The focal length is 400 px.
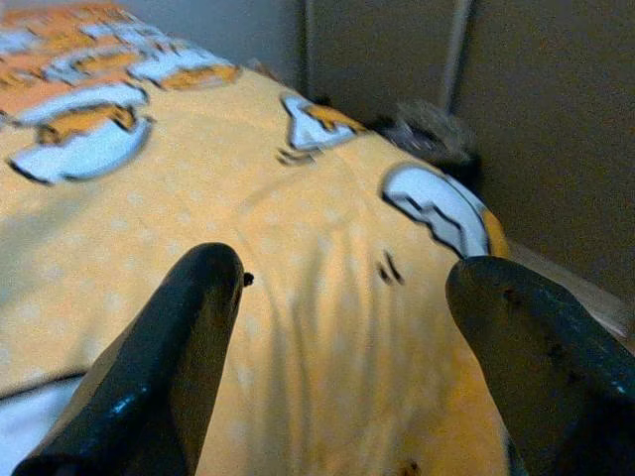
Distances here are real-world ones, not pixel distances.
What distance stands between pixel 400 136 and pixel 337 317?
2.837 ft

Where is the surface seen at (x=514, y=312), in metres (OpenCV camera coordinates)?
(0.038, 0.015, 0.076)

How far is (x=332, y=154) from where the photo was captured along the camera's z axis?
373 mm

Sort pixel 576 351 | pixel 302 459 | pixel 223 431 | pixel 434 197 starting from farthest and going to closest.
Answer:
pixel 434 197 → pixel 302 459 → pixel 223 431 → pixel 576 351

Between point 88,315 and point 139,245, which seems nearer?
point 88,315

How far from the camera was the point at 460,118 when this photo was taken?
43.39 inches

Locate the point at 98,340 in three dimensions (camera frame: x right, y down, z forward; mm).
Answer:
(-123, 60, 224)

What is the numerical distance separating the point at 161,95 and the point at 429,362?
0.421 meters

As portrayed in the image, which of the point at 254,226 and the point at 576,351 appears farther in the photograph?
the point at 254,226

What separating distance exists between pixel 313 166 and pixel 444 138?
0.768m

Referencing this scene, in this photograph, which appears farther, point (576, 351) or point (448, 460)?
point (448, 460)

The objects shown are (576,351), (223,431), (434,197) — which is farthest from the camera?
(434,197)

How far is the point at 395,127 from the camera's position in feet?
3.510

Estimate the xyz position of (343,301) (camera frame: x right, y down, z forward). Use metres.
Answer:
(0.018, 0.046, 0.271)

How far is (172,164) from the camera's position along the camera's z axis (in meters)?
0.354

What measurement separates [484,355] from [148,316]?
0.072m

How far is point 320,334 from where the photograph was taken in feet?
0.845

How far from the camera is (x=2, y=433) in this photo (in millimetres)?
191

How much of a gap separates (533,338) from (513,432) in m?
0.023

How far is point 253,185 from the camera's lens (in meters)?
0.329

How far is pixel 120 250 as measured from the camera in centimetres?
27.0

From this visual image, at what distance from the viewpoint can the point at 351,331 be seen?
10.60 inches

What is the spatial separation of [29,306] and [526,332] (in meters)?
0.265
